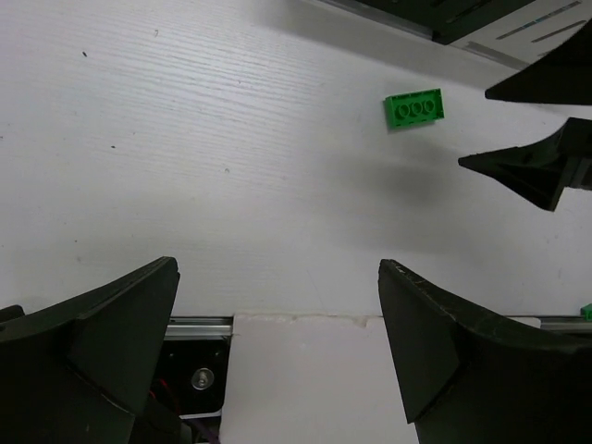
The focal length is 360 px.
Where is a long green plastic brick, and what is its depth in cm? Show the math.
Pixel: (413, 108)
Endpoints: (411, 93), (417, 123)
Size in the image = sqrt((417 - 411)**2 + (123 - 93)**2) = 31 px
Actual size ~ 3.1 cm
Depth = focal length * actual size / size in the image = 360 * 3.1 / 31 = 36.0 cm
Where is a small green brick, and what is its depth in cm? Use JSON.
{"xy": [586, 310], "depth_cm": 50.5}
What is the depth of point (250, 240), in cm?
33.7
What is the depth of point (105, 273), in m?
0.298
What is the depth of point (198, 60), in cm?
30.6
